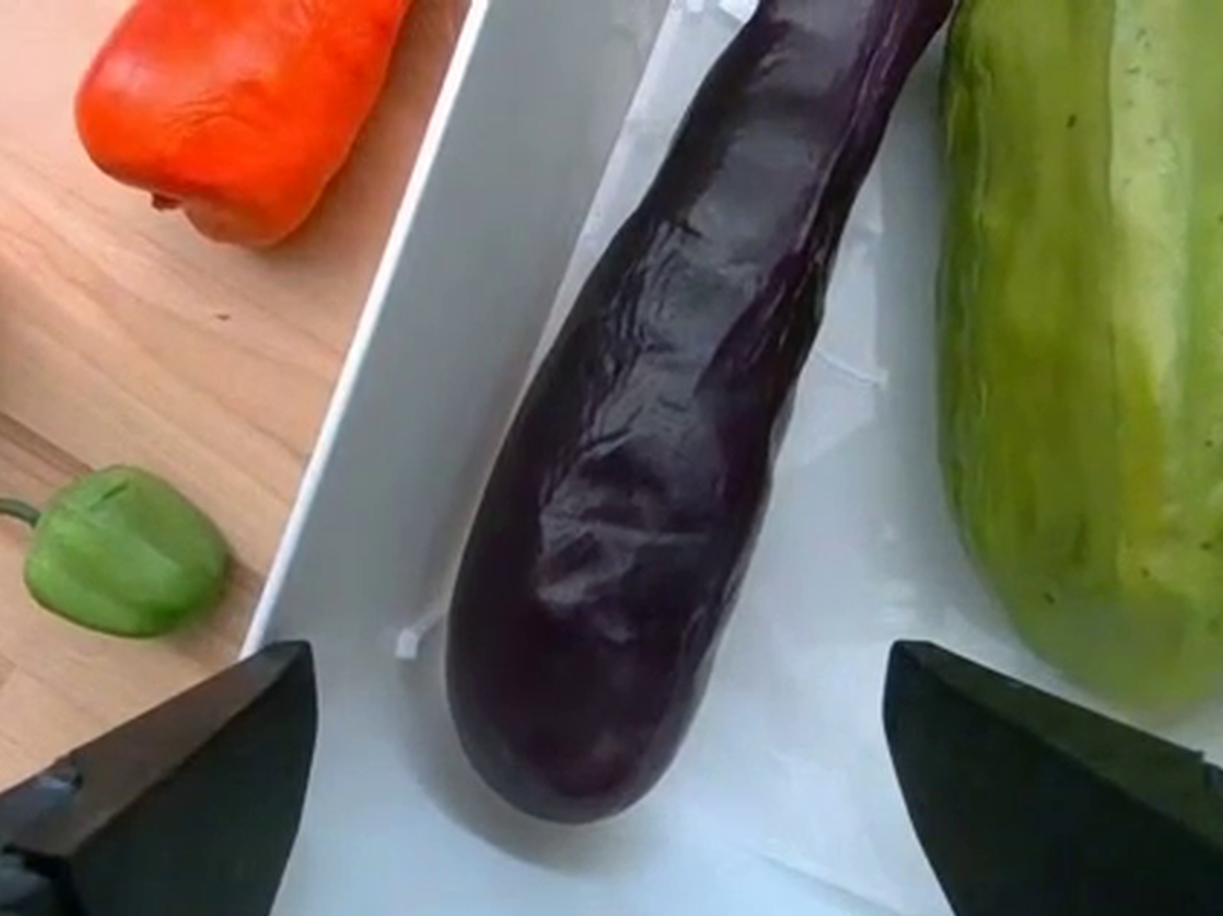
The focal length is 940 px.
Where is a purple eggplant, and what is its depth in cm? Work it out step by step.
Location: (676, 436)
Edge pixels: (558, 340), (781, 422)
Span in the image = √((781 − 558)² + (422 − 340)²) = 238 px
Physical span ≈ 3.6 cm
Depth = focal length × physical span / span in the image = 940 × 3.6 / 238 = 14.2 cm
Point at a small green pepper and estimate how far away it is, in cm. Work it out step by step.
Location: (123, 552)
Edge pixels: (92, 473), (137, 635)
Span in the image = √((137 − 92)² + (635 − 473)²) = 168 px
Physical span ≈ 3.1 cm
Depth = focal length × physical span / span in the image = 940 × 3.1 / 168 = 17.3 cm
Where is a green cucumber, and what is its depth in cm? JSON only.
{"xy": [1157, 320], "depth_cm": 11.7}
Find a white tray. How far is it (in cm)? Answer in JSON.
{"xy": [470, 291], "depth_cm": 13.1}
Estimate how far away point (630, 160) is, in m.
0.17
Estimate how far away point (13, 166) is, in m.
0.19
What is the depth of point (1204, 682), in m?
0.14
